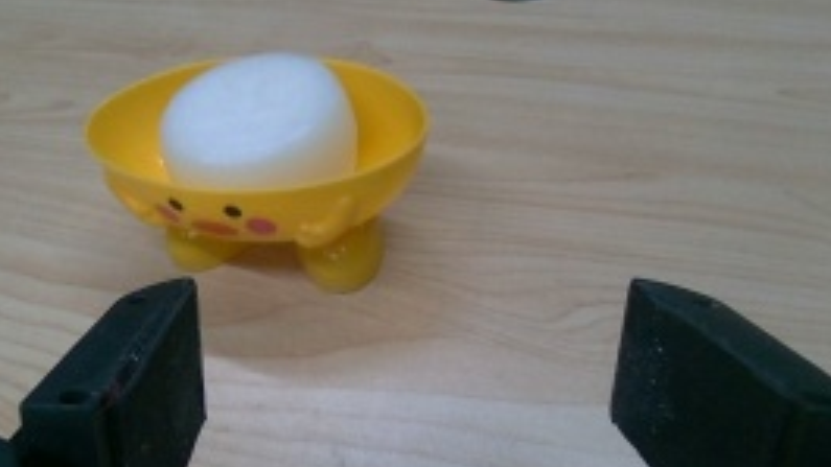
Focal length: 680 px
| the white ball @ x=258, y=133 distance from lens | 8 inches. |
| the yellow bowl @ x=315, y=214 distance from lens | 8 inches. |
